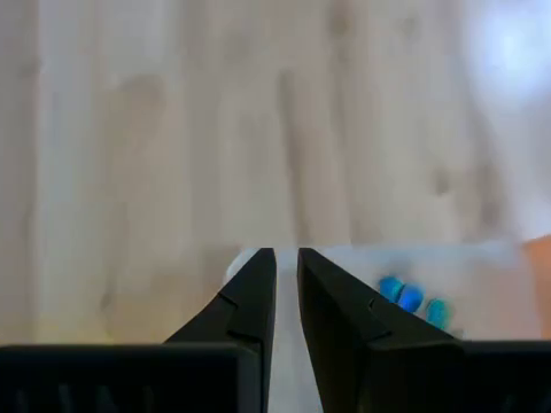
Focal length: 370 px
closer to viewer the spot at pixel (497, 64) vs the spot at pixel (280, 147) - the spot at pixel (280, 147)
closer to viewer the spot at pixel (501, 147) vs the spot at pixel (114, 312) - the spot at pixel (114, 312)
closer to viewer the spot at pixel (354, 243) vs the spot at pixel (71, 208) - the spot at pixel (71, 208)
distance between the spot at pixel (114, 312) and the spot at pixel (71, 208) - 7.6cm
